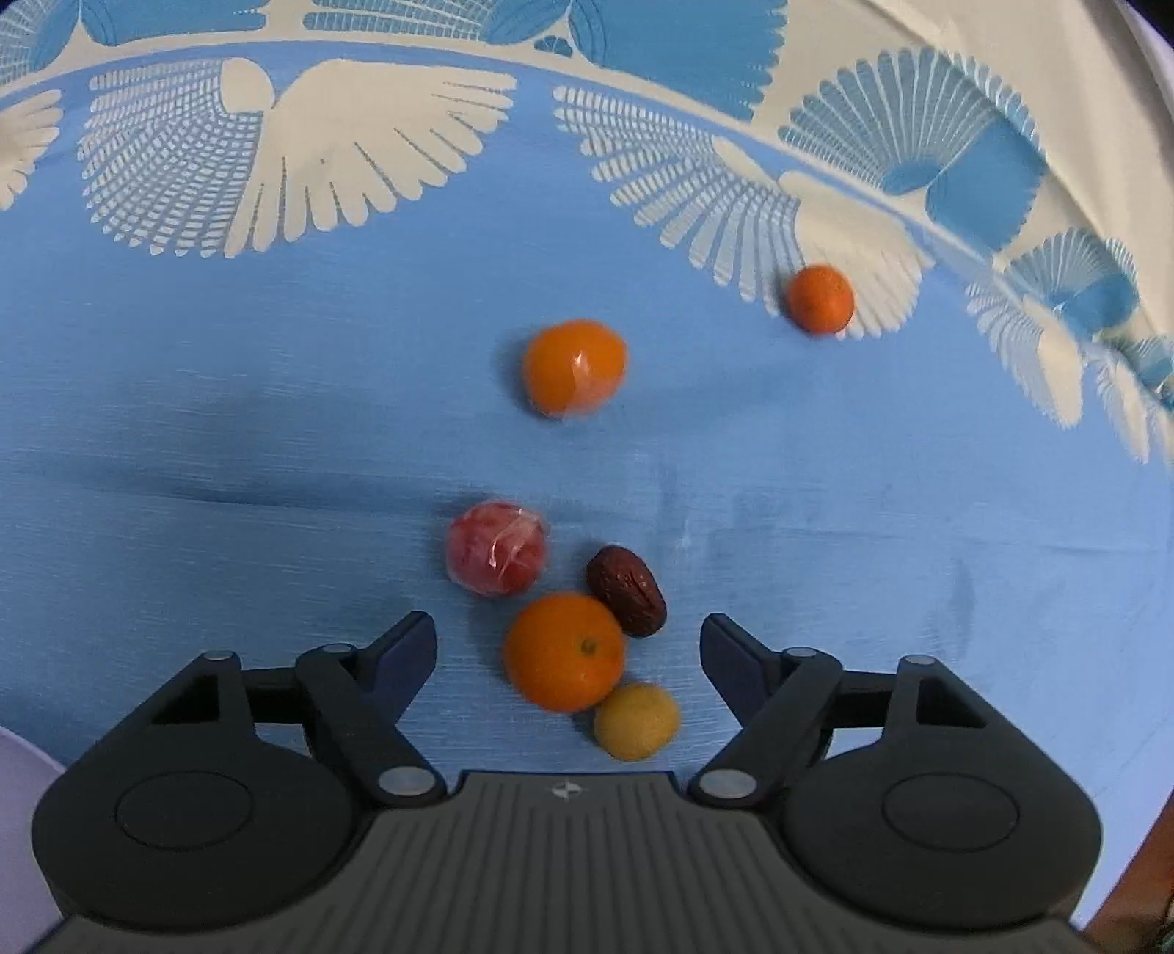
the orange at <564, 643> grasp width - 3.6 centimetres
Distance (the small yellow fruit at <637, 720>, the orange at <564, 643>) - 3.8 centimetres
